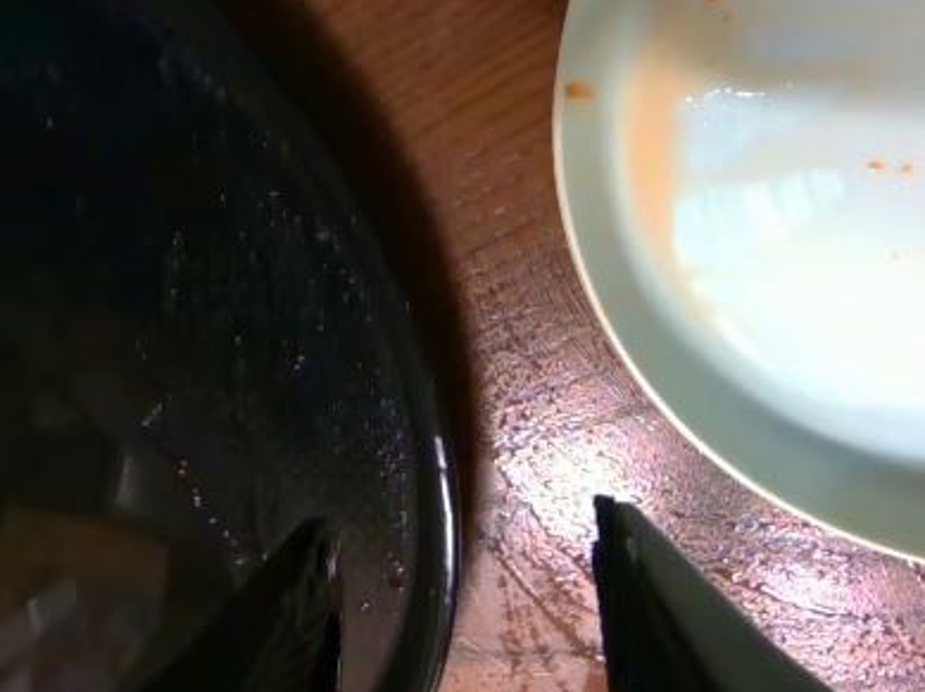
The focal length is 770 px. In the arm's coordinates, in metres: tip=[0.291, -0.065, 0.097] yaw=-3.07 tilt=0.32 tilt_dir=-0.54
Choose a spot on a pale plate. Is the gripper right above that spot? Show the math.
Pale plate: at (914, 329)
Spot straight below the gripper: (564, 327)
Offset right in the picture ~ 0.079 m
Offset up in the picture ~ 0.007 m
Picture right, in the arm's axes = (cos(yaw), sin(yaw)) = (cos(-3.07), sin(-3.07)) = (-0.997, -0.072)
Picture up, in the arm's axes = (-sin(yaw), cos(yaw)) = (0.072, -0.997)
Move = offset right * picture right + offset up * picture up = 0.079 * (-0.997, -0.072) + 0.007 * (0.072, -0.997) = (-0.078, -0.013) m
New position = tip + move = (0.291, -0.065) + (-0.078, -0.013) = (0.213, -0.078) m
Length of the move = sqrt((-0.078)**2 + (-0.013)**2) = 0.079 m
Lined up (within 0.02 m)? 0.079 >= 0.02, so no
